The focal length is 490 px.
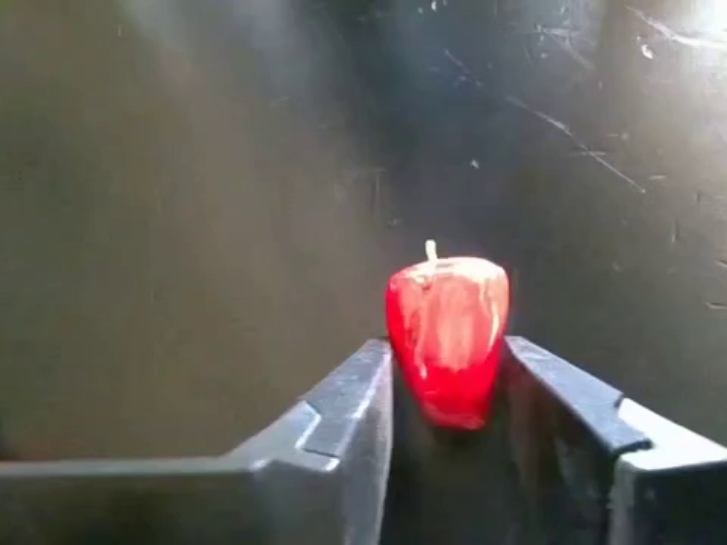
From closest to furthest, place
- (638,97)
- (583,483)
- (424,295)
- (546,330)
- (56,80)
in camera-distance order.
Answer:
(583,483) → (424,295) → (546,330) → (638,97) → (56,80)

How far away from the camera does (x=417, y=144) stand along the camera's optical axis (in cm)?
14.4

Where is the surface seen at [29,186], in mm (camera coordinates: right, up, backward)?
(-100, 26, -157)

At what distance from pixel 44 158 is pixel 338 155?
0.09 metres

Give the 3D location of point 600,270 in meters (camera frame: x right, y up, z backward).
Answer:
(0.062, 0.001, -0.122)

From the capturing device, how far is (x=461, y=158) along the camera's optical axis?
140mm

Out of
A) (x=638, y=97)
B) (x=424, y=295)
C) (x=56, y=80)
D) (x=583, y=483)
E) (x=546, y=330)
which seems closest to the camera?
(x=583, y=483)

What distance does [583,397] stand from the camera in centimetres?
7.2

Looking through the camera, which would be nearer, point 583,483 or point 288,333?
point 583,483

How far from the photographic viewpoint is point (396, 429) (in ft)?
0.38

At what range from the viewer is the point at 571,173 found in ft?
0.44

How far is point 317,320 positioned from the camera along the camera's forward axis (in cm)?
12.8

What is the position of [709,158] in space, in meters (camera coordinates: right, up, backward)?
(0.098, 0.032, -0.129)

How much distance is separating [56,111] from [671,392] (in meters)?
0.20

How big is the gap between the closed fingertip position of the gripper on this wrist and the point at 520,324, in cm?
2.3

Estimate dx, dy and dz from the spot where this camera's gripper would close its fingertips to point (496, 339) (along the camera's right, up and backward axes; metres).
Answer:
(0.006, 0.005, 0.011)

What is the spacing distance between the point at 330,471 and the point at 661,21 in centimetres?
17.1

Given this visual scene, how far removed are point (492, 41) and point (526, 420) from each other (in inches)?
4.82

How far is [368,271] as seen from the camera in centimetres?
13.1

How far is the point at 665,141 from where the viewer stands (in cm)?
13.3

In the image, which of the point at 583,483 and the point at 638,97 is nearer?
the point at 583,483

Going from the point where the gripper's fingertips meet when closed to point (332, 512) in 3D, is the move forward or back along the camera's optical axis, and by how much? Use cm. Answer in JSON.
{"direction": "back", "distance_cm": 5.5}

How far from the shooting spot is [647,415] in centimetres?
6.5

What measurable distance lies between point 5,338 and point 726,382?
184 millimetres

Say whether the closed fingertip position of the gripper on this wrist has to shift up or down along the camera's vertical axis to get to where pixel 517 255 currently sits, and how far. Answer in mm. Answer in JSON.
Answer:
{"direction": "up", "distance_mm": 23}

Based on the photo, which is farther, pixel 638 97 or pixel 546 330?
pixel 638 97

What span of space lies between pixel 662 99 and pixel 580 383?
108 millimetres
